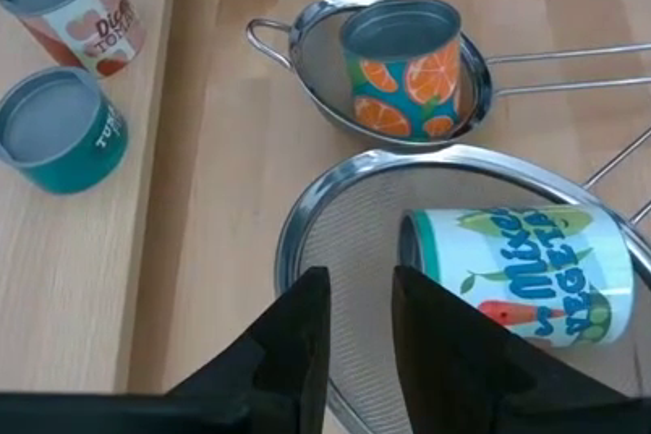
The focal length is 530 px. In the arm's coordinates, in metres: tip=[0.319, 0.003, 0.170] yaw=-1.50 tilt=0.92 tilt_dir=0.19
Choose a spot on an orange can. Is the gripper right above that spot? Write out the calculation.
Orange can: pixel (402, 68)
Where the gripper would land: (386, 422)
Offset right in the image ~ 0.023 m
Offset up in the image ~ 0.153 m
Image right, in the arm's axes = (cos(yaw), sin(yaw)) = (cos(-1.50), sin(-1.50)) = (0.071, -0.997)
Image up, in the arm's axes = (-sin(yaw), cos(yaw)) = (0.997, 0.071)
Move = offset right * image right + offset up * image up = 0.023 * (0.071, -0.997) + 0.153 * (0.997, 0.071) = (0.154, -0.012) m
Target = tip + move = (0.319, 0.003) + (0.154, -0.012) = (0.473, -0.009) m
Distance to move = sqrt(0.154**2 + (-0.012)**2) = 0.154 m
Lined up (within 0.02 m)? 0.154 >= 0.02, so no
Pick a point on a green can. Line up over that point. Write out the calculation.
Green can: pixel (523, 271)
Where the gripper would land: (386, 422)
Offset right in the image ~ 0.061 m
Offset up in the image ~ 0.045 m
Image right, in the arm's axes = (cos(yaw), sin(yaw)) = (cos(-1.50), sin(-1.50)) = (0.071, -0.997)
Image up, in the arm's axes = (-sin(yaw), cos(yaw)) = (0.997, 0.071)
Move = offset right * image right + offset up * image up = 0.061 * (0.071, -0.997) + 0.045 * (0.997, 0.071) = (0.049, -0.058) m
Target = tip + move = (0.319, 0.003) + (0.049, -0.058) = (0.368, -0.055) m
Distance to move = sqrt(0.049**2 + (-0.058)**2) = 0.076 m
Lined up before moving (within 0.02 m)? 0.076 >= 0.02, so no
